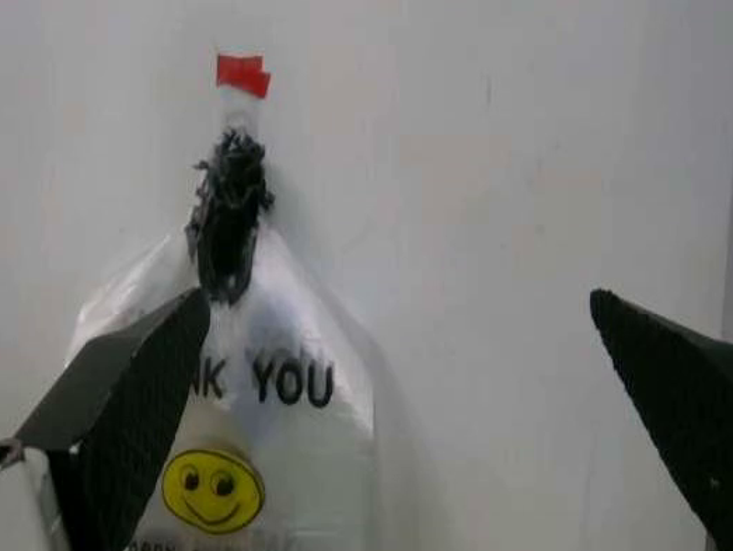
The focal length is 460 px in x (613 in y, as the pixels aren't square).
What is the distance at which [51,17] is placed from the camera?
1.693ft

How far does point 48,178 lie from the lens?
0.504 m

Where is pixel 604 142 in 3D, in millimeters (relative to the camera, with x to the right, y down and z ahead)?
(232, -97, 453)

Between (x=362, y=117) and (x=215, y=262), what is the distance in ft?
0.611

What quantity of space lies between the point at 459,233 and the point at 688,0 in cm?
27.2

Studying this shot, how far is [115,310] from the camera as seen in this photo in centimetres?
45.6

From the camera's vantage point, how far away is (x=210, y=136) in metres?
0.487

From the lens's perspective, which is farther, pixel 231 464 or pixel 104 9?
pixel 104 9

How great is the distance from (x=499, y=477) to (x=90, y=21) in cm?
58.0

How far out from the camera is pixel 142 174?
0.493 metres

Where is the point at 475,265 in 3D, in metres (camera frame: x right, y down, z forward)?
(0.109, -0.007, 0.460)

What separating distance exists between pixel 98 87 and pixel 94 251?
139 mm

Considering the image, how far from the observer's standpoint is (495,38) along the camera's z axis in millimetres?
464

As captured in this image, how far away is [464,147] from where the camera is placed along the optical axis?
1.524 ft

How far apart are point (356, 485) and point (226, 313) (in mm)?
177

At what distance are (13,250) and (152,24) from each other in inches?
9.84

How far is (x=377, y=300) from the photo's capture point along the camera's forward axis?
464 mm

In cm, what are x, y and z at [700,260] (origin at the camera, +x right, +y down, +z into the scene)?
(31.8, -1.1, 44.1)

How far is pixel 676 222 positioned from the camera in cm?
44.5
